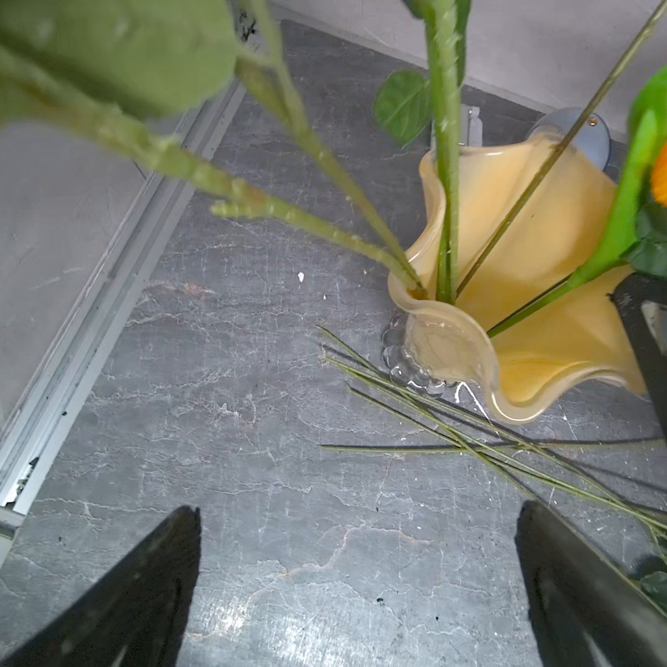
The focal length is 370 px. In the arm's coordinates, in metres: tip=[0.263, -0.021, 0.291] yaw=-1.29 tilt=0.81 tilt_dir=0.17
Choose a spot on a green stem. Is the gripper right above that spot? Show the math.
Green stem: at (542, 170)
Where the gripper would land: (323, 475)
Error right in the picture ≈ 0.109 m
Error up in the picture ≈ 0.158 m
Picture right, in the arm's axes = (cos(yaw), sin(yaw)) = (cos(-1.29), sin(-1.29)) = (0.277, -0.961)
Picture up, in the arm's axes = (-sin(yaw), cos(yaw)) = (0.961, 0.277)
Move = error right × picture right + error up × picture up = 0.109 × (0.277, -0.961) + 0.158 × (0.961, 0.277) = (0.182, -0.061) m
Target = tip + move = (0.263, -0.021) + (0.182, -0.061) = (0.445, -0.082) m
Distance to move = √(0.182² + (-0.061)²) = 0.192 m
Lined up (within 0.02 m)? 0.192 ≥ 0.02, so no
